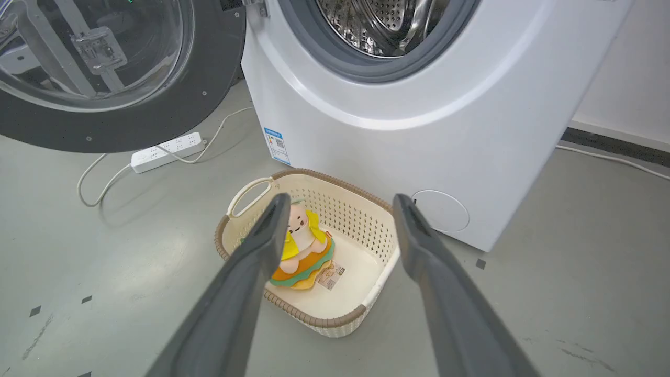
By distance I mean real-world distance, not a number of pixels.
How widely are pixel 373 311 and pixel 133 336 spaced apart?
46.7 cm

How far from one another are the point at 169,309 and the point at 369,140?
528 millimetres

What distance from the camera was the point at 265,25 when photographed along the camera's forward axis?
19.65 inches

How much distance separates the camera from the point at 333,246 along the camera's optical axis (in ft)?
1.73

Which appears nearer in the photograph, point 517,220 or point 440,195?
point 440,195

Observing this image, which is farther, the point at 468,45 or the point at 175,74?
the point at 175,74

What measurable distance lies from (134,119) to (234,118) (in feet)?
2.12

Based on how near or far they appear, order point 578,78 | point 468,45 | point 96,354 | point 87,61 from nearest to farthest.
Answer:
point 578,78 < point 468,45 < point 96,354 < point 87,61

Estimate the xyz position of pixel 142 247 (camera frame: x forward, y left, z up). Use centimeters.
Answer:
(63.1, 48.0, -15.6)

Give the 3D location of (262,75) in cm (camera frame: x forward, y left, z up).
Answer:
(56.8, 15.9, 24.5)

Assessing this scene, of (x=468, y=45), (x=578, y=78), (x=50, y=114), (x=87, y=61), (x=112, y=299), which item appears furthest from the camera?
(x=87, y=61)

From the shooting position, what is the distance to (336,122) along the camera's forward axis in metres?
0.52

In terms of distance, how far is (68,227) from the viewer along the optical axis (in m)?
0.71

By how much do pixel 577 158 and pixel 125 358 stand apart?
118.3 cm

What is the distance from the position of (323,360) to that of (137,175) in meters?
0.84

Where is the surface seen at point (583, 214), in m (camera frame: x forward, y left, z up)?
(0.581, -0.586, -0.069)

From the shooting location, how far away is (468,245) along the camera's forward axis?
1.810 ft

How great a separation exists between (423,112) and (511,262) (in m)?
0.37

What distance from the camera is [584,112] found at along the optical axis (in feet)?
2.29

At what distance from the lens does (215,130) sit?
3.324ft

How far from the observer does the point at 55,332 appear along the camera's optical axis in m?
0.49

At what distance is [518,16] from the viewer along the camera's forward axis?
10.85 inches

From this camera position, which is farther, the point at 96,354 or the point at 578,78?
the point at 96,354
